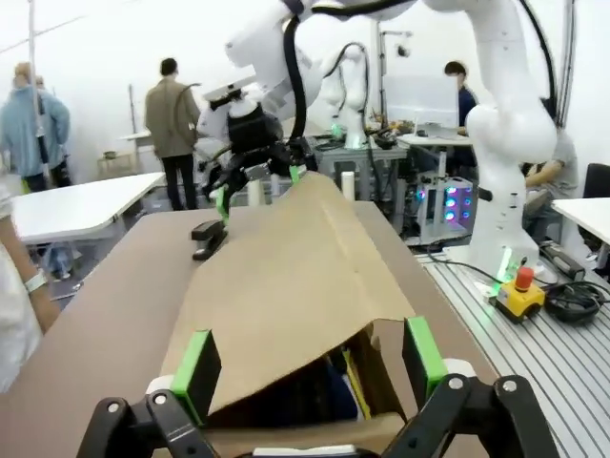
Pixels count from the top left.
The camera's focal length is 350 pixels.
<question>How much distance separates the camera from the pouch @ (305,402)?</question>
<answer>Approx. 21.9 cm.</answer>
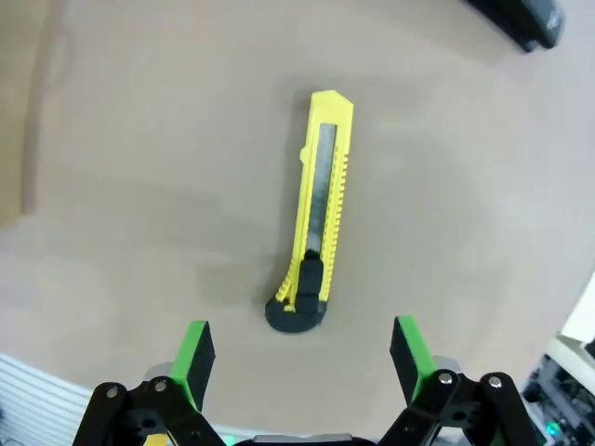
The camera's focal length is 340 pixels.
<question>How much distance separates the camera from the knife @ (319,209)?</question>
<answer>Approx. 18.6 cm.</answer>
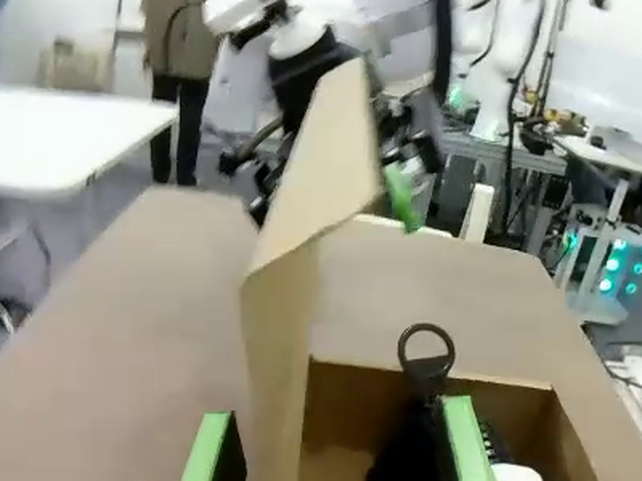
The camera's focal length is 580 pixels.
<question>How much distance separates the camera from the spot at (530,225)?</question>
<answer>Approx. 238.7 cm.</answer>
